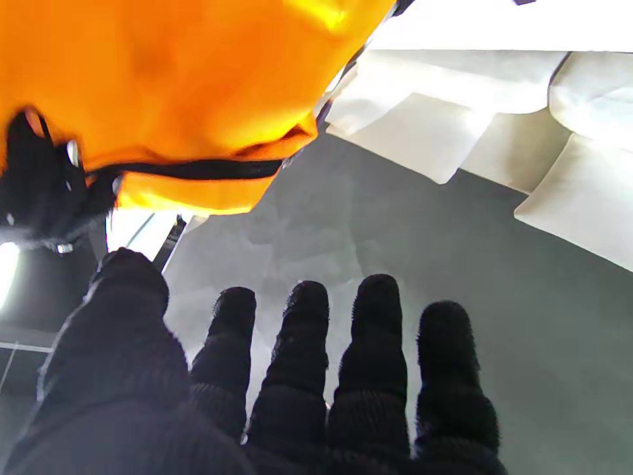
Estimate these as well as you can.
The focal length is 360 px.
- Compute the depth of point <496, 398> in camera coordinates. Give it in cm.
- ~50.2 centimeters
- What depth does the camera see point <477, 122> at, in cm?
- ~68.0 centimeters
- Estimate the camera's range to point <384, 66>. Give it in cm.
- ~79.4 centimeters
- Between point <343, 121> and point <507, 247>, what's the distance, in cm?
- ~45.4 centimeters
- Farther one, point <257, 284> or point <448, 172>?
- Point <257, 284>
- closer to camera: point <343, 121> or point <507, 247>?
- Point <507, 247>
